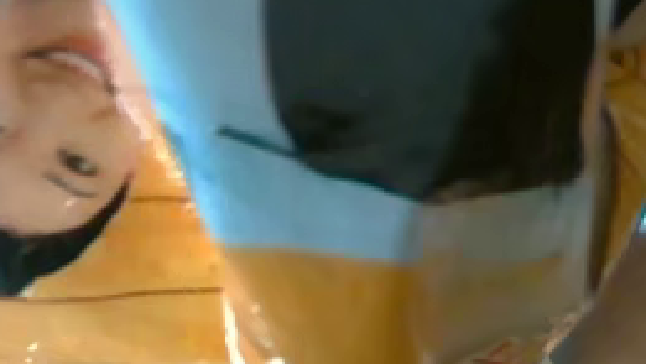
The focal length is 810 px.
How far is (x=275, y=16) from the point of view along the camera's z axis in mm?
60

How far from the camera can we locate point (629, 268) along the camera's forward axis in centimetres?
59.9

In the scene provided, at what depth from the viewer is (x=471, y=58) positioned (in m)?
0.061

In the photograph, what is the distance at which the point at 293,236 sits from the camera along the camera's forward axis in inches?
2.31

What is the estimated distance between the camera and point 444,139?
2.35 inches

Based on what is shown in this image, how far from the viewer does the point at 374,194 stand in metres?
0.059

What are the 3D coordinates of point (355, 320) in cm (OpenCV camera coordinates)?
(0.2, 1.0, 5.9)

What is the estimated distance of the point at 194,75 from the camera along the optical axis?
5.9 centimetres

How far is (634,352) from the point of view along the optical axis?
1.923 ft

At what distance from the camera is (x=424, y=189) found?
0.059 meters
